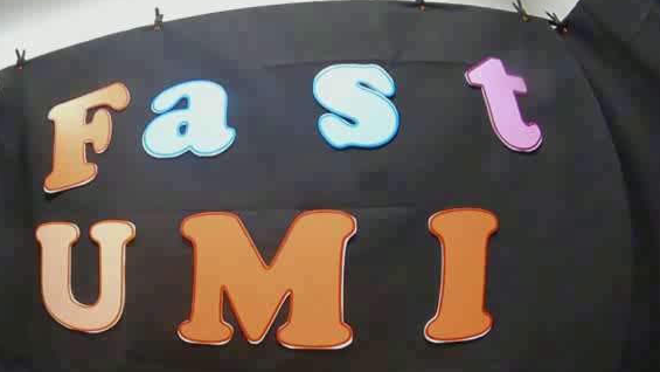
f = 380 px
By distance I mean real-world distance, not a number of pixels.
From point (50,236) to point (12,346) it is 41.7 cm.
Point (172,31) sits 103.0 cm from the camera.
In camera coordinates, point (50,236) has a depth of 81.2 cm.
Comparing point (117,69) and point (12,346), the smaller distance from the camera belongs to point (12,346).
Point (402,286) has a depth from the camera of 75.2 cm.
